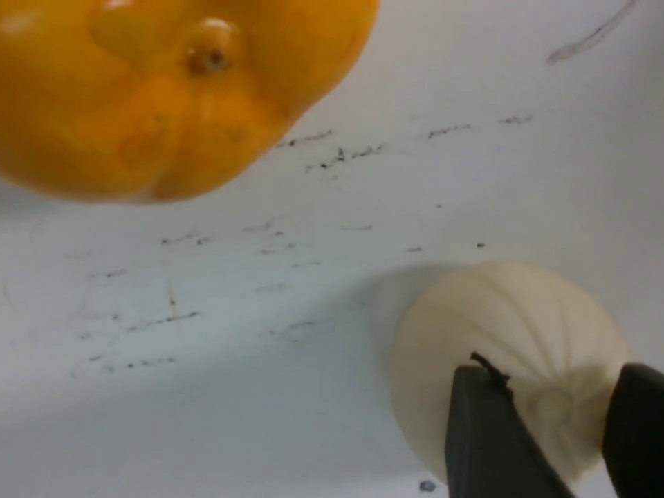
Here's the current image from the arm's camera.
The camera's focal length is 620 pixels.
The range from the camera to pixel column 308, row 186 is 14.7 centimeters.
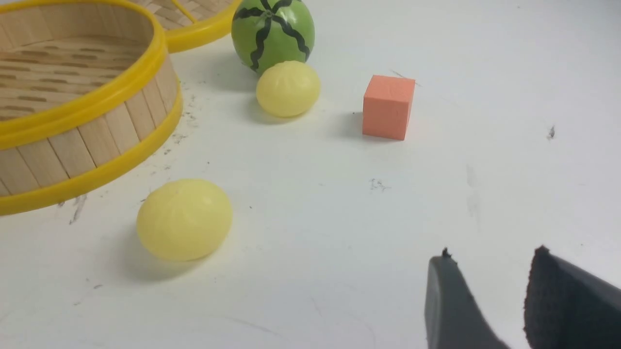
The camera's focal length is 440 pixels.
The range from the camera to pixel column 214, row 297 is 25.0 centimeters.
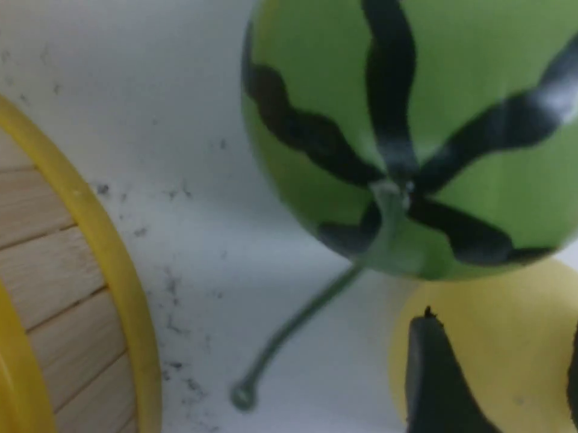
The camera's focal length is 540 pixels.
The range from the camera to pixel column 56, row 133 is 15.5 centimeters.
